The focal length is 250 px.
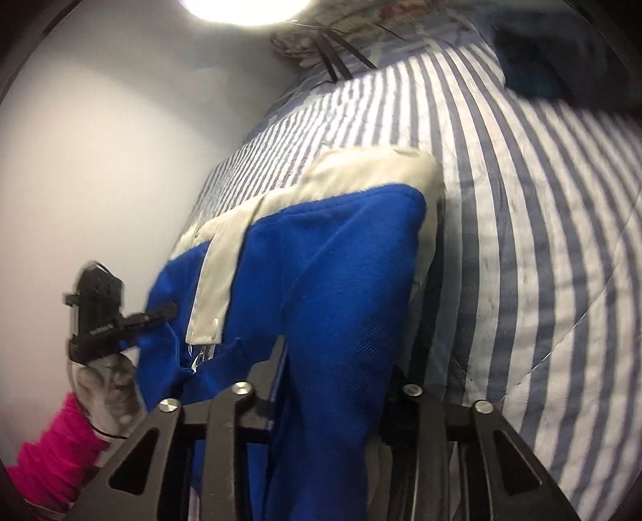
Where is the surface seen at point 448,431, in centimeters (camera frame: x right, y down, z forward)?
(4.0, 5.1, 6.0)

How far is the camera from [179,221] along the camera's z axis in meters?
0.588

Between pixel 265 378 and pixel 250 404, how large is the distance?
1.5cm

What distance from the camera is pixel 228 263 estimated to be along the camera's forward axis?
0.185m

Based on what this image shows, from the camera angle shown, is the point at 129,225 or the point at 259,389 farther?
the point at 129,225

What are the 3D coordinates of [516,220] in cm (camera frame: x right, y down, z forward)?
(11.7, -3.3, 11.4)

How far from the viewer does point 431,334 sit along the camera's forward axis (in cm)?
12.6

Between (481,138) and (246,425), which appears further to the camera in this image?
(481,138)

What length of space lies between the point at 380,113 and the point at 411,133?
0.249ft

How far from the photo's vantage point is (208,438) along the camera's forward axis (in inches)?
1.99

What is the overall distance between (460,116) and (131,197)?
2.310 ft

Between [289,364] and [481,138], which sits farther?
[481,138]

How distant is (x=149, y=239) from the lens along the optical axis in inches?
20.37

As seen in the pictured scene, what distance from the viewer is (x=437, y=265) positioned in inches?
5.50

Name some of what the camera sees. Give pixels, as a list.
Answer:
- garment [329,260]
- pink sleeve [51,461]
- plain white wall [101,160]

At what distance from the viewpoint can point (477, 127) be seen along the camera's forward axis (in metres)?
0.152

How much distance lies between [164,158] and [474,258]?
0.769m

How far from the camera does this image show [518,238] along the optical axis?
0.110 metres
